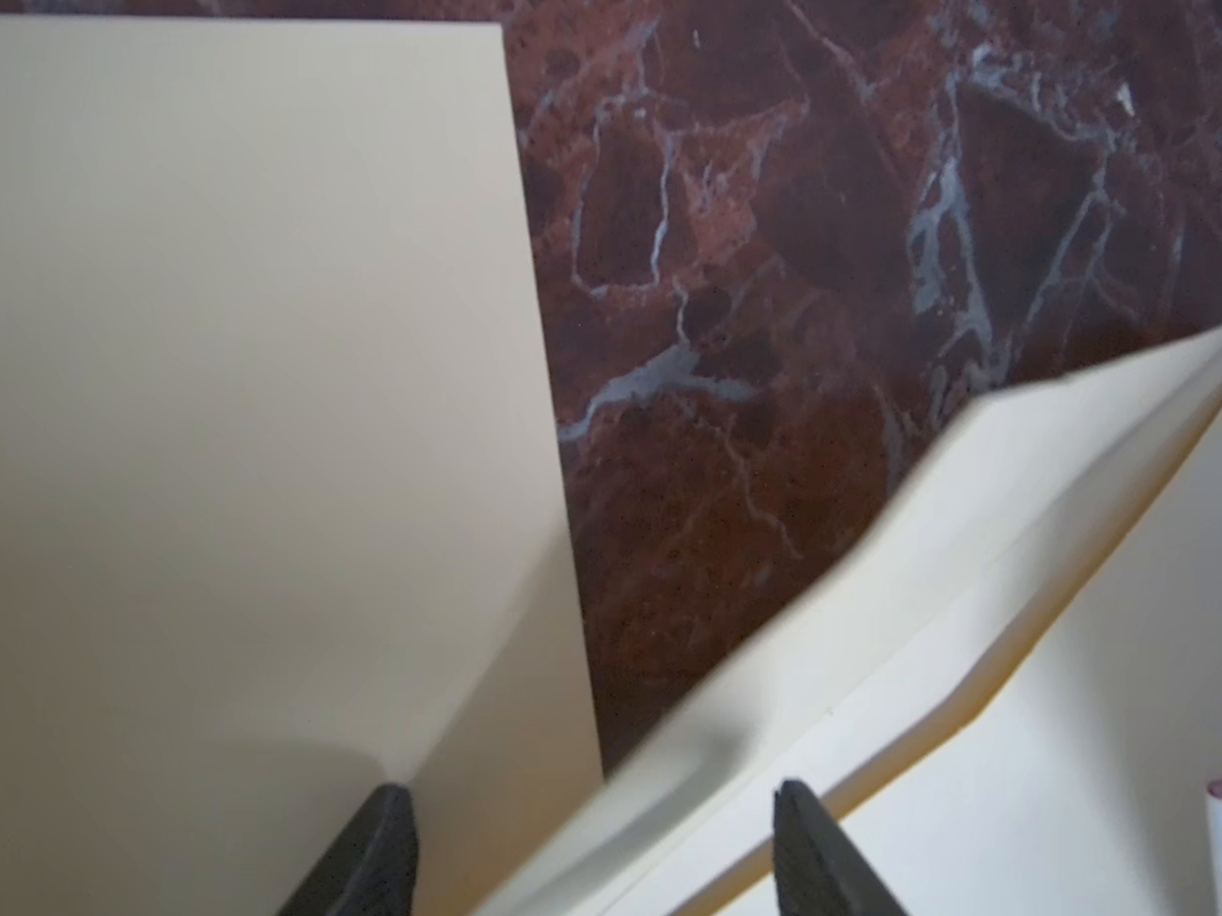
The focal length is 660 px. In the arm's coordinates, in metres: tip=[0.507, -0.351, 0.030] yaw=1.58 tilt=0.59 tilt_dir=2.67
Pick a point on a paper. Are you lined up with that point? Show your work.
Paper: at (101, 334)
Spot straight below the gripper: (577, 781)
Error right in the picture ≈ -0.065 m
Error up in the picture ≈ 0.064 m
Picture right, in the arm's axes = (cos(yaw), sin(yaw)) = (cos(1.58), sin(1.58)) = (-0.009, 1.000)
Picture up, in the arm's axes = (-sin(yaw), cos(yaw)) = (-1.000, -0.009)
Move = error right × picture right + error up × picture up = -0.065 × (-0.009, 1.000) + 0.064 × (-1.000, -0.009) = (-0.063, -0.066) m
Goal = tip + move = (0.507, -0.351) + (-0.063, -0.066) = (0.444, -0.417) m
Distance to move = √((-0.063)² + (-0.066)²) = 0.091 m
Lined up (within 0.02 m)? 0.091 ≥ 0.02, so no
